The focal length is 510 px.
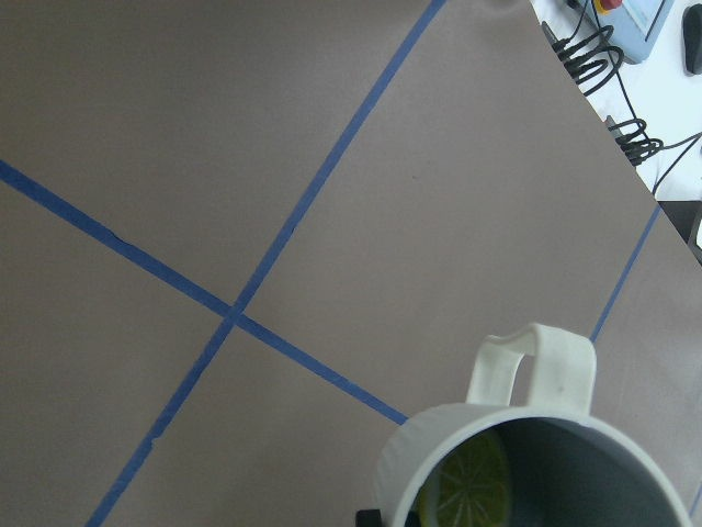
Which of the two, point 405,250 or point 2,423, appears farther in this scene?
point 405,250

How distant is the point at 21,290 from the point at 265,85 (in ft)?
0.704

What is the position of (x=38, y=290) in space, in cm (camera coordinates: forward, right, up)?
(31.7, -19.5, -1.5)

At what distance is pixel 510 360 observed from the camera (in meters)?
0.244

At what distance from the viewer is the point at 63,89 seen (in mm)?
314

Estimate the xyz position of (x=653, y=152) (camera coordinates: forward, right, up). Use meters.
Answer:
(0.666, 0.394, 0.150)

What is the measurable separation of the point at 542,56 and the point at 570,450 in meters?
0.443

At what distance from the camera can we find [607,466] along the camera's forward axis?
0.637 feet

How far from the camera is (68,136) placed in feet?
1.043

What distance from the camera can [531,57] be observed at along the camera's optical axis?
0.512m

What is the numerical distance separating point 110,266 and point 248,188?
0.109 metres

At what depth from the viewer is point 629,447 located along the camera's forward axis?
19.7cm

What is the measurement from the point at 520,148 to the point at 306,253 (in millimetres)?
258

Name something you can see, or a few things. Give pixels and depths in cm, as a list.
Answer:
- lemon [466, 495]: 20.7 cm

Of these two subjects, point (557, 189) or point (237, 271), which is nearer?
point (237, 271)

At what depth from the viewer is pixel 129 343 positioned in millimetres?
347

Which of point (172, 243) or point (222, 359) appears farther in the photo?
point (222, 359)

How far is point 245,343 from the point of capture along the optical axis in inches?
15.30
